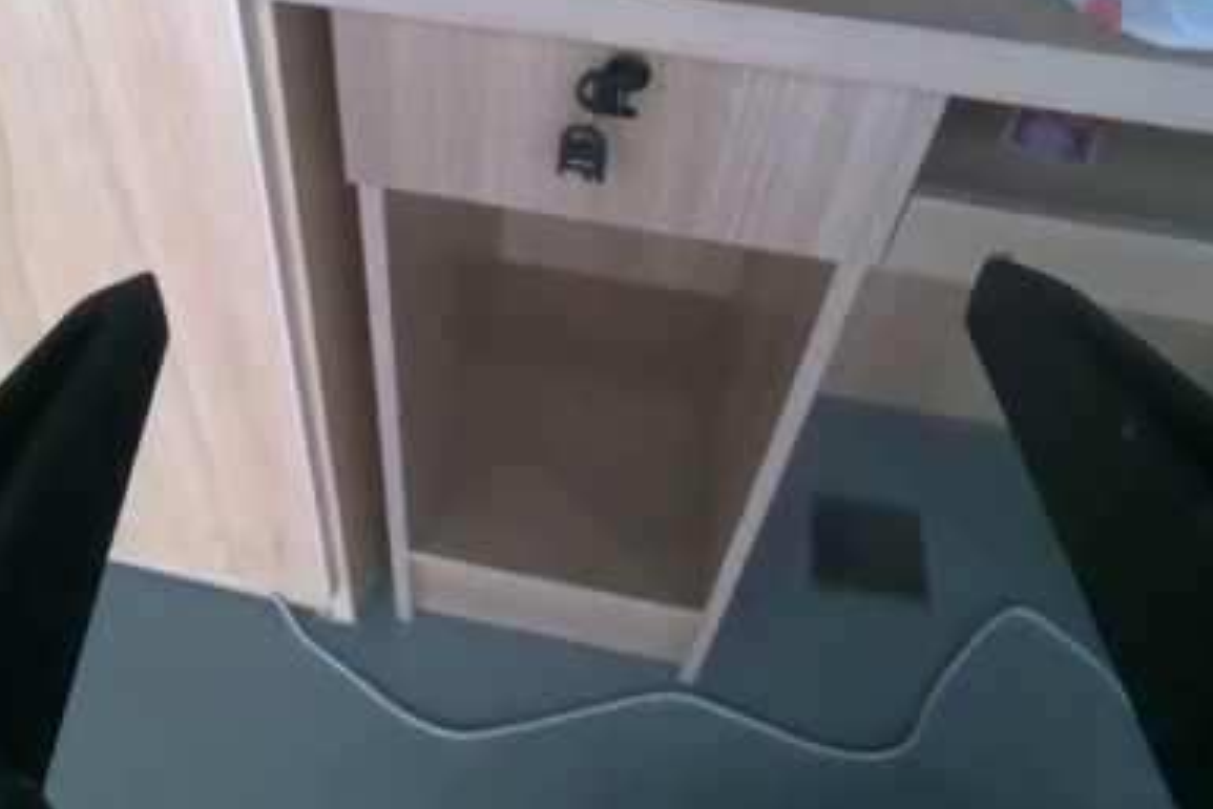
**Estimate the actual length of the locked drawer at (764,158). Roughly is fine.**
about 27 centimeters

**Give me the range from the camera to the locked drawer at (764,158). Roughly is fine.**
about 49 centimeters

